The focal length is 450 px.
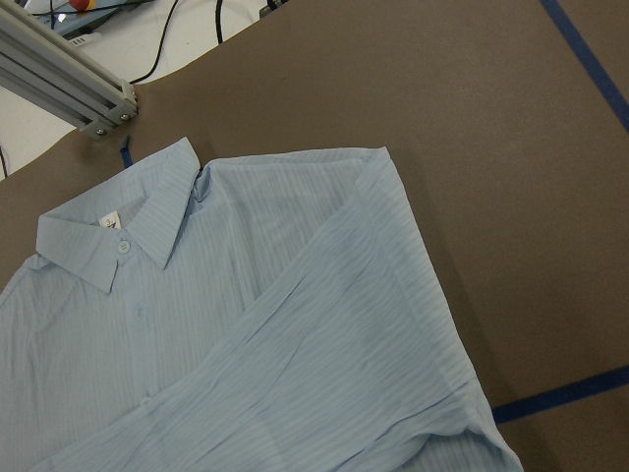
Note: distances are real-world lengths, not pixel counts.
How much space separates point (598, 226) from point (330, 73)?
246mm

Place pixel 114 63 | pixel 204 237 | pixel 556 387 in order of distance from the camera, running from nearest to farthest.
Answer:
pixel 556 387 < pixel 204 237 < pixel 114 63

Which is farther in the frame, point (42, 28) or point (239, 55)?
point (239, 55)

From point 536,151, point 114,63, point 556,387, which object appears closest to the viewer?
point 556,387

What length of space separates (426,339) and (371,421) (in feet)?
0.221

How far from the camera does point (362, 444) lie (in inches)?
12.09

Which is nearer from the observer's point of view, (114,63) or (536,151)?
(536,151)

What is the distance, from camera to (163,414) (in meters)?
0.376

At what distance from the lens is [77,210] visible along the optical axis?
0.481 m

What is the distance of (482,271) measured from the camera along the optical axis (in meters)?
0.314

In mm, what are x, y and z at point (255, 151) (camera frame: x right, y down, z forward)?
(-55, -76, 415)

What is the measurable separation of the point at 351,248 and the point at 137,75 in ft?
1.600

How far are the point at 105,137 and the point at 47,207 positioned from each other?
10.3cm

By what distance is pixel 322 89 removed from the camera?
0.404 m

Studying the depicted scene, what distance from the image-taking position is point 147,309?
412 millimetres

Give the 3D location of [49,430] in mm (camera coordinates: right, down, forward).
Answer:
(-247, 181, 420)

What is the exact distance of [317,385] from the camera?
333mm

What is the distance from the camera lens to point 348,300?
1.119 feet

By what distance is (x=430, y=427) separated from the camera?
0.945 feet

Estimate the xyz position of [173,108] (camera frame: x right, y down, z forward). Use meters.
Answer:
(-0.146, -0.129, 0.466)

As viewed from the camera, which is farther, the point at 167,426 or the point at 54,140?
the point at 54,140

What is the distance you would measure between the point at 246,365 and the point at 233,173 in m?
0.170

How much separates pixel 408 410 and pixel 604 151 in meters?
0.217
